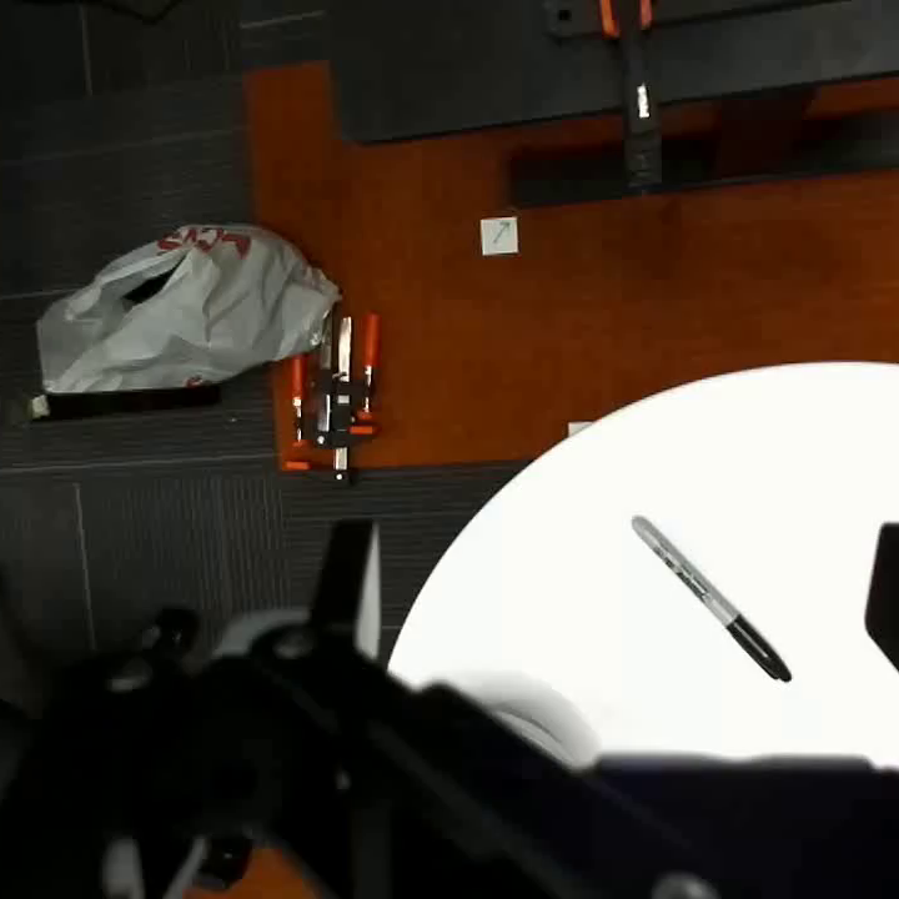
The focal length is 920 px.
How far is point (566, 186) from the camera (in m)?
1.289
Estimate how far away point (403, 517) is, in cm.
139.3
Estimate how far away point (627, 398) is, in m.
1.298
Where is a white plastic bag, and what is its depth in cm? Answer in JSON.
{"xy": [145, 332], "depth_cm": 127.9}
